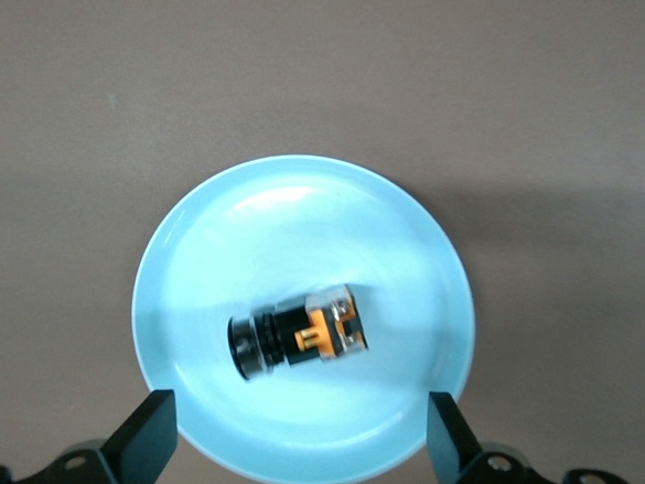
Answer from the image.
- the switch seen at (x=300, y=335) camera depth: 0.209 meters
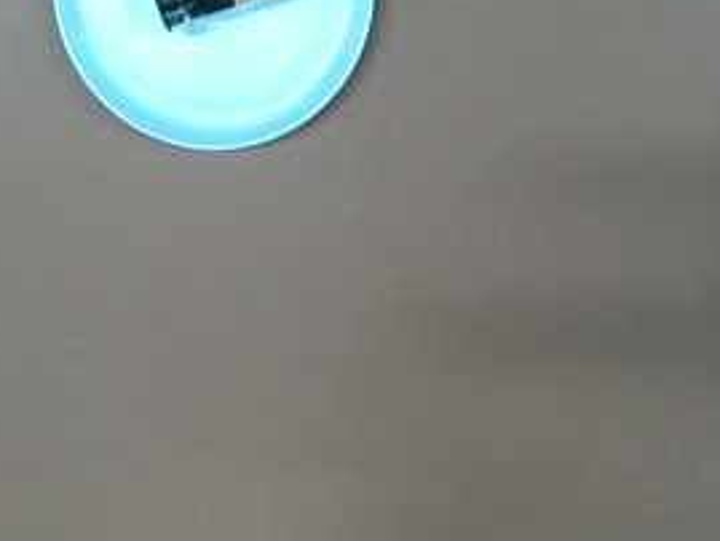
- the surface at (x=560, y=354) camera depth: 0.656 meters
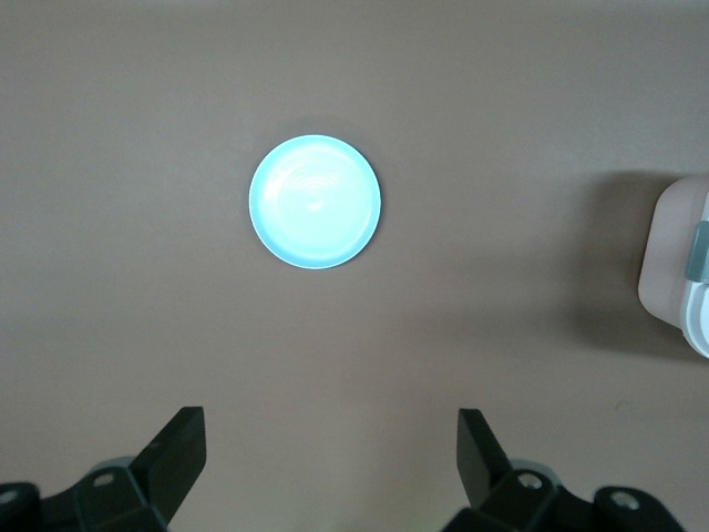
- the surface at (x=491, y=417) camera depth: 0.652 meters
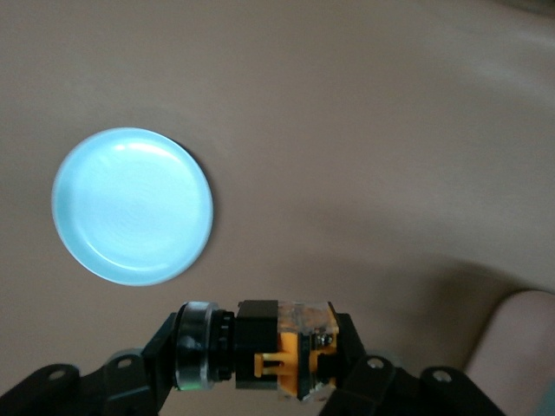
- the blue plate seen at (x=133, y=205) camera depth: 0.402 meters
